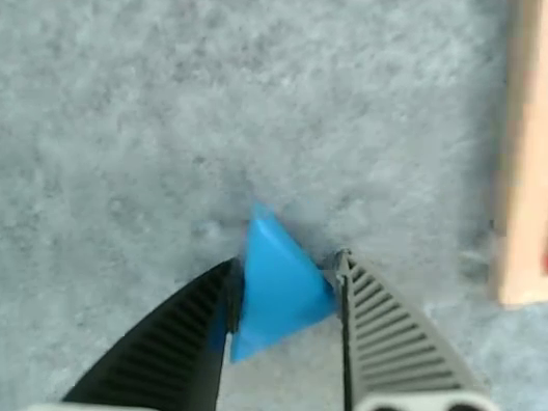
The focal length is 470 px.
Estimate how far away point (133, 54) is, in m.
0.095
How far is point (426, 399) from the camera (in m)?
0.077
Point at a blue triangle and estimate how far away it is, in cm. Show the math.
Location: (289, 297)
Opposite edges: (245, 283), (332, 295)
Apparent size = √((332 − 245)² + (295 − 283)²) = 88 px
True size ≈ 2.3 cm
Distance from the camera = focal length × true size / apparent size = 470 × 2.3 / 88 = 12.3 cm
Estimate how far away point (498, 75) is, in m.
0.103
